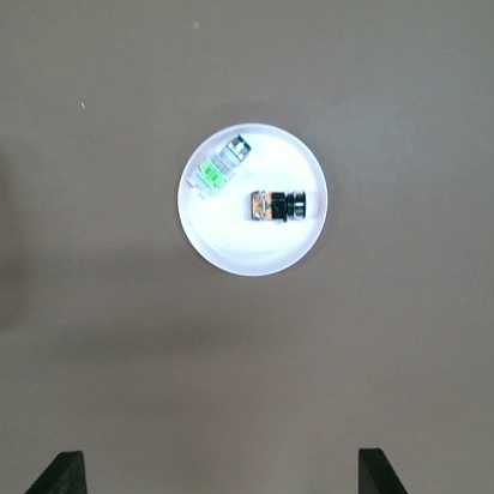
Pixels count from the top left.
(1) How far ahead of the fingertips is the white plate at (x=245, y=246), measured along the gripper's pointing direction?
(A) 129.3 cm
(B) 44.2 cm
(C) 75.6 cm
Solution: B
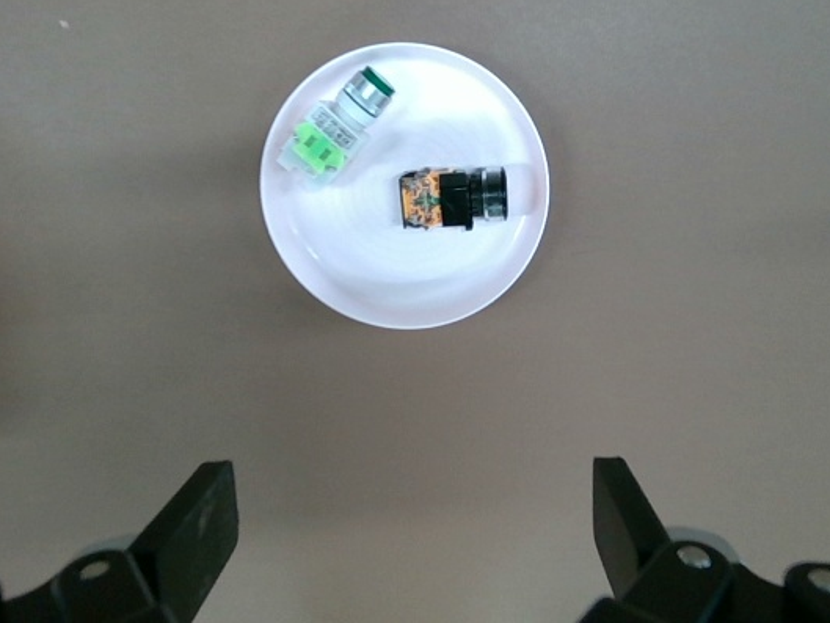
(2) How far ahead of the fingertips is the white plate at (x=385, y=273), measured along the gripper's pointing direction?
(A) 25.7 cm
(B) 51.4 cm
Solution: A
